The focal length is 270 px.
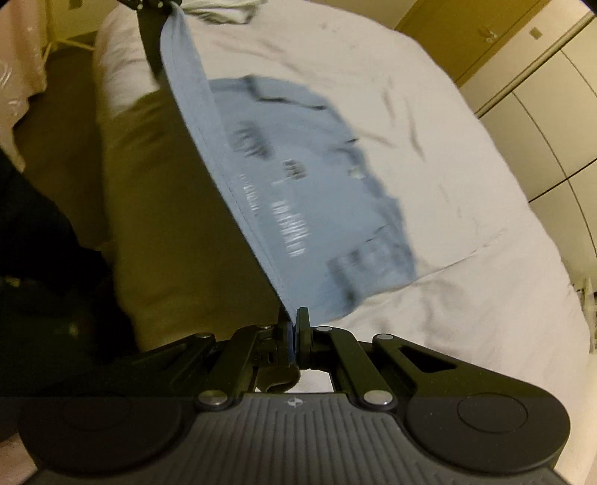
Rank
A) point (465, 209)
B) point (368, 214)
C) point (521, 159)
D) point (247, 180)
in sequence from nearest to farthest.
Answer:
point (247, 180) < point (368, 214) < point (465, 209) < point (521, 159)

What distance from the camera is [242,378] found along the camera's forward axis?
0.215 feet

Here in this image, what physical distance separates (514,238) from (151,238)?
87.2cm

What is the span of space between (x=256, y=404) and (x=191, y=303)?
256mm

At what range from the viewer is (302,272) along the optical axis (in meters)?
0.354

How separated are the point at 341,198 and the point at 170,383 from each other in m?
0.410

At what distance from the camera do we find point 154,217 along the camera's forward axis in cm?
30.1

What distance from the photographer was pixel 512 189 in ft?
2.545

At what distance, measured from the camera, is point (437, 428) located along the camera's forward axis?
4.2cm

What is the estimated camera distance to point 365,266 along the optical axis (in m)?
0.405

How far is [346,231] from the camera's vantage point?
0.414 m

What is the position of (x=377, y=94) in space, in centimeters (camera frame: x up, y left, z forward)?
(41.7, -21.8, 61.5)

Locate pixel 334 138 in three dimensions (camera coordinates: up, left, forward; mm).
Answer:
(216, -75, 485)

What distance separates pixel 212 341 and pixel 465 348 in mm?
459

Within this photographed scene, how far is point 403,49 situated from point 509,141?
4.090 feet

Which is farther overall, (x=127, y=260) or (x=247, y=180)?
(x=247, y=180)

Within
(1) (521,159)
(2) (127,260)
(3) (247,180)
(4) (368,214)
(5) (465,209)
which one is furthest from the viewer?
(1) (521,159)

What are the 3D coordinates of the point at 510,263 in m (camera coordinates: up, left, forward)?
(-0.023, -0.537, 0.531)

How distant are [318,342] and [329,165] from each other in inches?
15.78

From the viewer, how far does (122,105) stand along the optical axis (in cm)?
32.7

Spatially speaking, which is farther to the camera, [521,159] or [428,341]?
[521,159]

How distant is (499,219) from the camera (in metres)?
0.641
